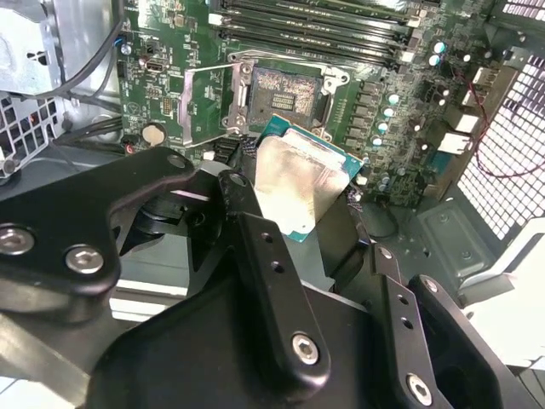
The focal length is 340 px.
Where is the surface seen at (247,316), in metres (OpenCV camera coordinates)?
(-0.005, 0.024, 0.071)

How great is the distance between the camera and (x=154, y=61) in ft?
0.880

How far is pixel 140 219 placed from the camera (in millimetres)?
99

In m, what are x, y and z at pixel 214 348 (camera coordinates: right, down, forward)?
(-0.010, 0.027, 0.062)

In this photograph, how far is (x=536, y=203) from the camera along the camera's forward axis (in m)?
0.215

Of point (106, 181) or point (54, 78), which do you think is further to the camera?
point (54, 78)

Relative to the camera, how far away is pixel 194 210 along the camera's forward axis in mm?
106

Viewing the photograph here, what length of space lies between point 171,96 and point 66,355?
275 mm

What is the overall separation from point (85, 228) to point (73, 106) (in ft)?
1.015

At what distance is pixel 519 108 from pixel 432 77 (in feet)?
0.230

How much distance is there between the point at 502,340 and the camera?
0.251 metres

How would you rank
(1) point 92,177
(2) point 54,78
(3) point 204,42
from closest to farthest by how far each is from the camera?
1. (1) point 92,177
2. (2) point 54,78
3. (3) point 204,42

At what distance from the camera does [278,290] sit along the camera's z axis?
0.072 metres

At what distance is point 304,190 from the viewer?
0.148 meters

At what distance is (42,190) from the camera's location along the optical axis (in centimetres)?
7.0

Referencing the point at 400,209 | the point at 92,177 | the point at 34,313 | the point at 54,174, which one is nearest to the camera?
the point at 34,313

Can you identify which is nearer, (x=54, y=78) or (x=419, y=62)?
(x=54, y=78)

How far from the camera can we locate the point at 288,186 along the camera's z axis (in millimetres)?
147

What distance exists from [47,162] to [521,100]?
0.406m

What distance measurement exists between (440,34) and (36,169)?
14.53 inches

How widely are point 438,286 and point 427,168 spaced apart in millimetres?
247

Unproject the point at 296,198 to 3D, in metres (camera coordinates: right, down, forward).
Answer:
(0.012, -0.002, 0.151)
